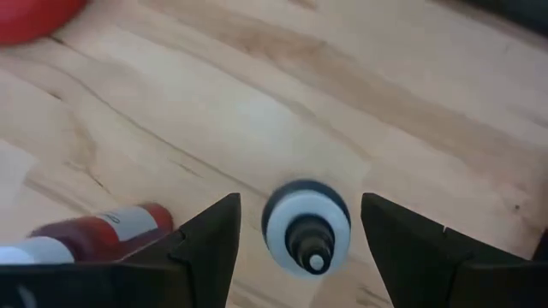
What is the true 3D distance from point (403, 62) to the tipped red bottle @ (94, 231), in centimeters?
I get 20.1 cm.
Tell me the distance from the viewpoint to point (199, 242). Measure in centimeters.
It's 6.7 cm away.
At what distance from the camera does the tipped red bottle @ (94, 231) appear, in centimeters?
I'd estimate 12.4 cm.
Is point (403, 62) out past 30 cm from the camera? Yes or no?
No.
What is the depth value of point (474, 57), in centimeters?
The depth is 18.2 cm.
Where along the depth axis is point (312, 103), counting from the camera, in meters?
The camera is 0.186 m from point (312, 103).
